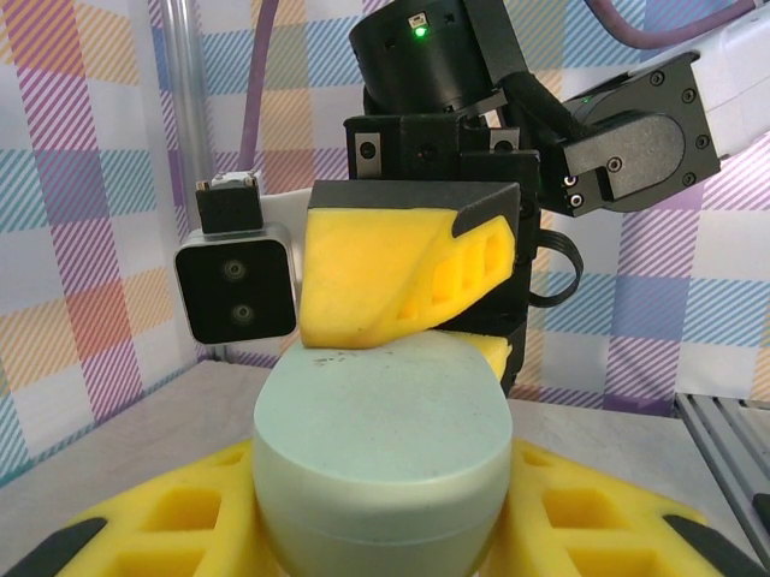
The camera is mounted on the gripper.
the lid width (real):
0.035 m
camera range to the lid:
0.060 m
